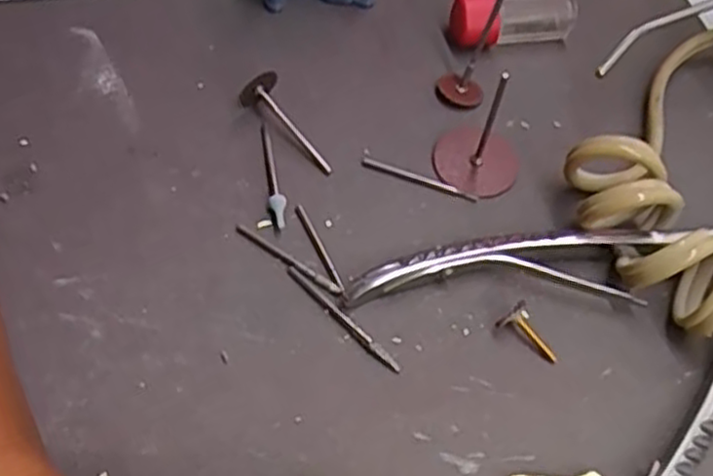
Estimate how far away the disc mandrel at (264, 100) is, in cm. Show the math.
Endpoints: (266, 71), (328, 176)
Physical span: about 4.4 cm
Span in pixels = sqrt((328 - 266)^2 + (176 - 71)^2) = 122 px
Focal length: about 760 px
Depth = focal length * physical span / span in pixels = 760 * 4.4 / 122 = 27.4 cm
